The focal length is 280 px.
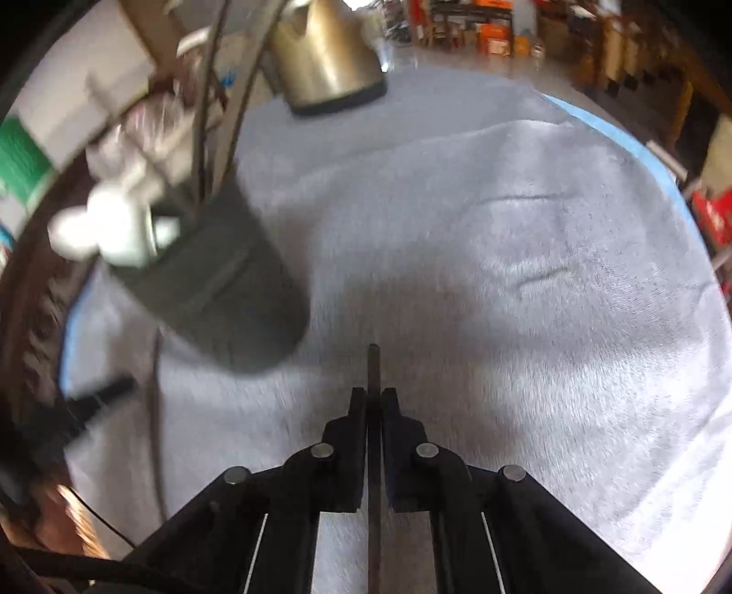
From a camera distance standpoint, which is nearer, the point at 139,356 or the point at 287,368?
the point at 287,368

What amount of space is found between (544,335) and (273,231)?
20.9 cm

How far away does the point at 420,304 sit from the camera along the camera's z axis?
15.9 centimetres

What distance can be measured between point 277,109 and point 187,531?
547 mm

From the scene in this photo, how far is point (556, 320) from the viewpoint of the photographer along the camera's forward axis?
13.7 cm

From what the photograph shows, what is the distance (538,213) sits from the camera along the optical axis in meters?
0.168

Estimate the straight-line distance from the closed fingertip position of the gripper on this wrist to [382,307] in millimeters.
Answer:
57

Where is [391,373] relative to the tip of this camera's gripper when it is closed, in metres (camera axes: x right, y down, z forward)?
(0.010, -0.010, 0.017)

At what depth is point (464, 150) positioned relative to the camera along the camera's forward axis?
0.692 feet

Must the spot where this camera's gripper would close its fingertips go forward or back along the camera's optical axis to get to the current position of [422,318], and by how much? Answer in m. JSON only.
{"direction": "forward", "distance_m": 0.026}

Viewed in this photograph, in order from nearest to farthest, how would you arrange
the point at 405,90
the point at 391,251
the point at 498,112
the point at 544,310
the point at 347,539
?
the point at 347,539, the point at 544,310, the point at 391,251, the point at 498,112, the point at 405,90

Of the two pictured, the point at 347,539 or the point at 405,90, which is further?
the point at 405,90

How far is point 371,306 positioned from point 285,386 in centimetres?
6.9

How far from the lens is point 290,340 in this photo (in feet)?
0.513

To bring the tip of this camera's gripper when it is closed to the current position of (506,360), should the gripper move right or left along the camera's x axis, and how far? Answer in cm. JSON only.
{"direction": "right", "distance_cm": 7.0}

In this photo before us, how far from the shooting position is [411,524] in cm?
11.2

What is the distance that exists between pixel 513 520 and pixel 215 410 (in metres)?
0.174

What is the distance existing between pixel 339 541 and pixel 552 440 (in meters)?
0.122

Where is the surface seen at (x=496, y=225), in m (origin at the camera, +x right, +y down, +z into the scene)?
(0.086, -0.066, 0.170)

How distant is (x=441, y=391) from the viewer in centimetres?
13.7

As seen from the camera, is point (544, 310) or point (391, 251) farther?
point (391, 251)

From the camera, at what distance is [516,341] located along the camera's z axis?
0.138 m

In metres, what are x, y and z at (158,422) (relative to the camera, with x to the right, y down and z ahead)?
(-0.166, 0.079, 0.163)

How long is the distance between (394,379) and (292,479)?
0.285 feet

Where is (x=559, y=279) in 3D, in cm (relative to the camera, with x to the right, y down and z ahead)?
(11.8, -2.6, 14.6)

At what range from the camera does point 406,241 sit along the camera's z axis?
0.179 m

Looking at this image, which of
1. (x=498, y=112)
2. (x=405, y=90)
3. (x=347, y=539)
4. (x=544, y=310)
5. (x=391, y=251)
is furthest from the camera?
(x=405, y=90)
